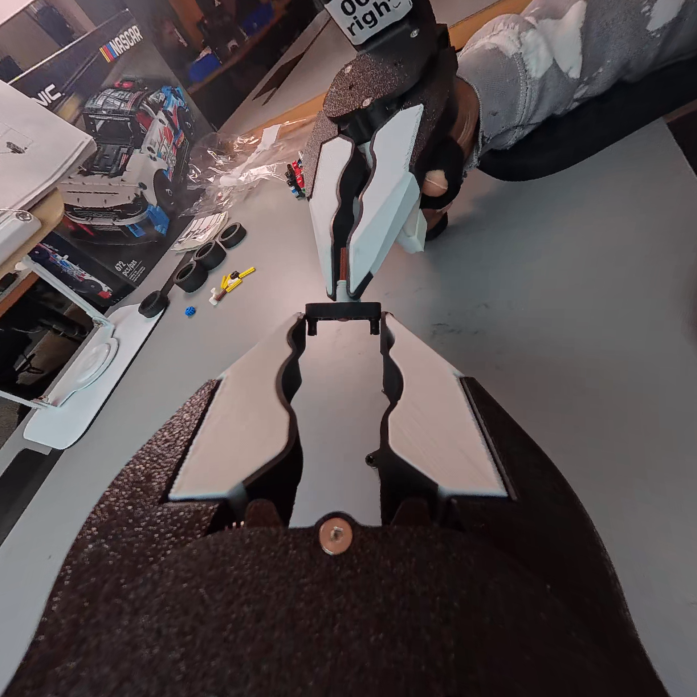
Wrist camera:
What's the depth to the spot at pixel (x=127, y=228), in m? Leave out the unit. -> 0.511
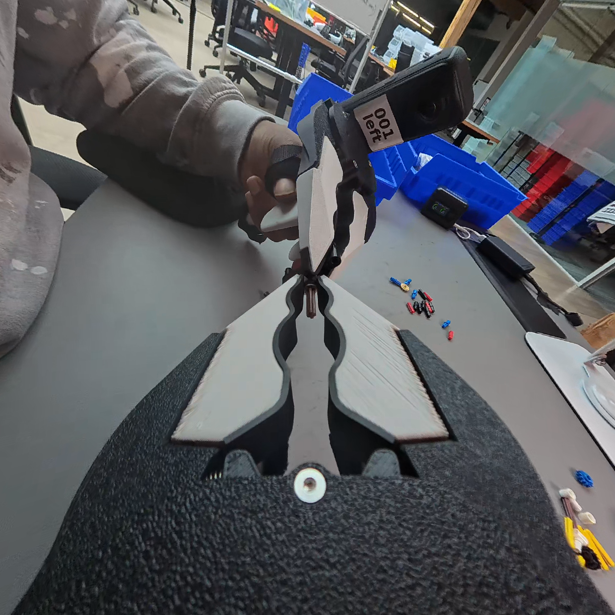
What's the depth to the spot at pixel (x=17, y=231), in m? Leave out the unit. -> 0.170
